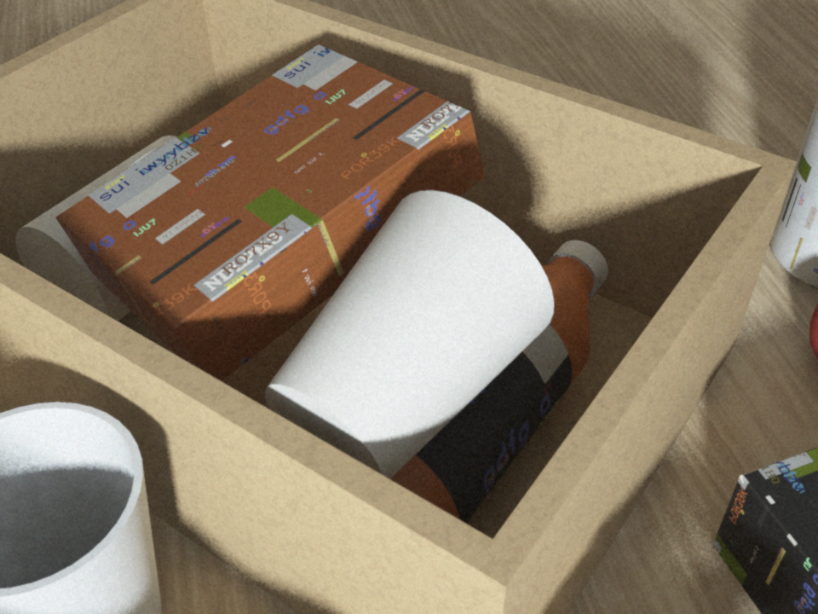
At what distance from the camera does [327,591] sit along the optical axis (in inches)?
14.36

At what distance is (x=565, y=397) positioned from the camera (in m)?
0.482

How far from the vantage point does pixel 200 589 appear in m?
0.410

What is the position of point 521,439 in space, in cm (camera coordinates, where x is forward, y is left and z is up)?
(41.6, -5.0, -5.9)

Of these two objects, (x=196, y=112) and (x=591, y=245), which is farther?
(x=196, y=112)

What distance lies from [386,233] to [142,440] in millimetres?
134

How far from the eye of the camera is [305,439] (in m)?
0.318

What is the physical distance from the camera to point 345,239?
0.411 meters

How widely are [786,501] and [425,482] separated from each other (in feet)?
0.476

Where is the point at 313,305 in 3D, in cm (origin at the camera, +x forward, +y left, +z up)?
(41.6, 4.3, 0.1)

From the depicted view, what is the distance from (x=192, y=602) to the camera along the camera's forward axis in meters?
0.405

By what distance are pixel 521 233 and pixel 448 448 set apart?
0.643ft

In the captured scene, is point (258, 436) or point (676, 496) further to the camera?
point (676, 496)

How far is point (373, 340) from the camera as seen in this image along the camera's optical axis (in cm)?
33.3

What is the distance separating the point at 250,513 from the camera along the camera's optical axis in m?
0.365

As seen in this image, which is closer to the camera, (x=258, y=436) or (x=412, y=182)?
(x=258, y=436)

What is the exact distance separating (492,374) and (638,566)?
125 mm

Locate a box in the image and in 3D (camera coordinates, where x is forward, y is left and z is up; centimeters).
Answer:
(268, 204), at (41.3, 6.2, 4.5)
